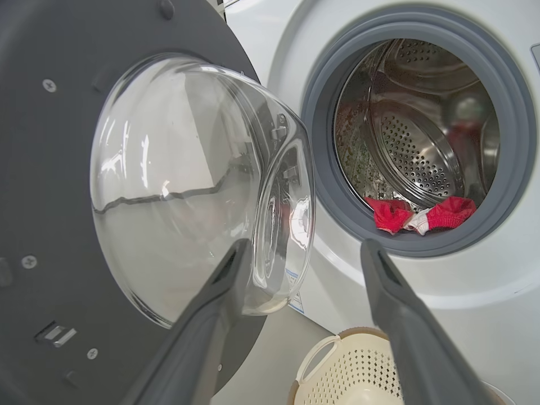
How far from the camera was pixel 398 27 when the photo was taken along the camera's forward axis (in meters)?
0.317

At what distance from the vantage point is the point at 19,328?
0.155 meters

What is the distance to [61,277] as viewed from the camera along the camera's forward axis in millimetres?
175

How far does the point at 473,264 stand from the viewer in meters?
0.340

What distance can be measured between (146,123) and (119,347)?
6.76 inches

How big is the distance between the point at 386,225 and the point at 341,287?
0.560 ft

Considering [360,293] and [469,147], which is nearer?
[360,293]

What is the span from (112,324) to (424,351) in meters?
0.215

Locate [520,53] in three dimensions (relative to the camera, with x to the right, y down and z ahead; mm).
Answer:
(238, -144, 241)

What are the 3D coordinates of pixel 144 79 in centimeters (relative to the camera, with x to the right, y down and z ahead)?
(-10.1, -9.9, 23.8)

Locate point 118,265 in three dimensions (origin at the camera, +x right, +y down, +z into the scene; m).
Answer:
(-0.109, 0.046, 0.206)

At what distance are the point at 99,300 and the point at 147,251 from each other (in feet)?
0.145

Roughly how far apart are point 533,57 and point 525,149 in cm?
8.7

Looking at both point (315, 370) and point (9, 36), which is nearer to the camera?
point (9, 36)

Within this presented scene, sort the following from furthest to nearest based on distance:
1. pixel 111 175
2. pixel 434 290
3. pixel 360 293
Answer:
pixel 360 293 > pixel 434 290 > pixel 111 175

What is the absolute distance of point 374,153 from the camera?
2.603 ft

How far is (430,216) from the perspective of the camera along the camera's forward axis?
0.418m

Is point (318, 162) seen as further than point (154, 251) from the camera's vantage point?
Yes

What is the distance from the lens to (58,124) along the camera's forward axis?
182 mm

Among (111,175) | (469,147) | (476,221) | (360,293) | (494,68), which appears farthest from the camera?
(469,147)

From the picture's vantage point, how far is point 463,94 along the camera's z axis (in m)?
0.583

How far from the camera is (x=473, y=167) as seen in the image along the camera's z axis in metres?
0.606

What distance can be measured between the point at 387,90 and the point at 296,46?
15.16 inches
